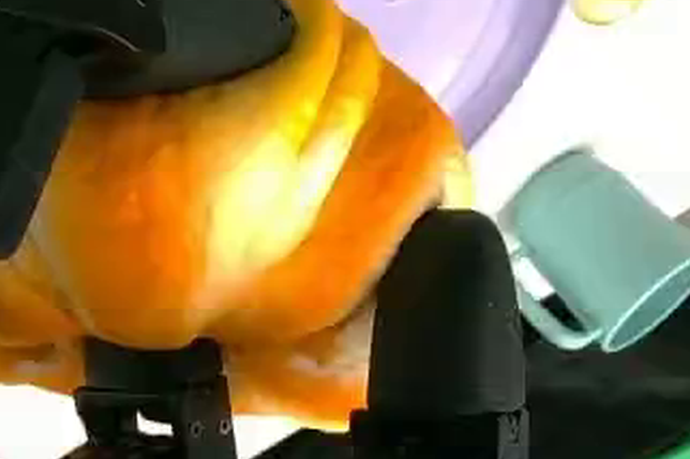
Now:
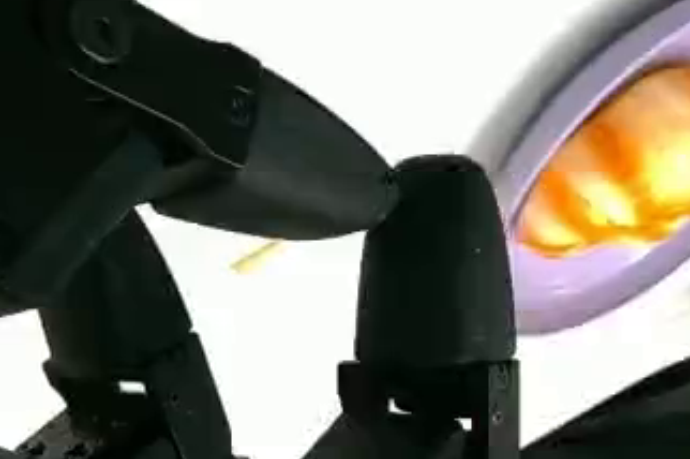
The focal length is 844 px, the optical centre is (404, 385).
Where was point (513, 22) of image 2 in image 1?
out of view
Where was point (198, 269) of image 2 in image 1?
out of view
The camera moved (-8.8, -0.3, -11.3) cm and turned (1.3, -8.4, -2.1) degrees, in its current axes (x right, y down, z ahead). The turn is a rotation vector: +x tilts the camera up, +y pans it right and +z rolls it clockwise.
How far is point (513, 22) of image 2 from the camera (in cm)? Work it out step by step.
Match in image 1: out of view, so can't triangulate
Depth by eye ≈ 27.9 cm
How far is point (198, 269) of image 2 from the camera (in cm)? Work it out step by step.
Match in image 1: out of view, so can't triangulate
Depth by eye ≈ 28.8 cm
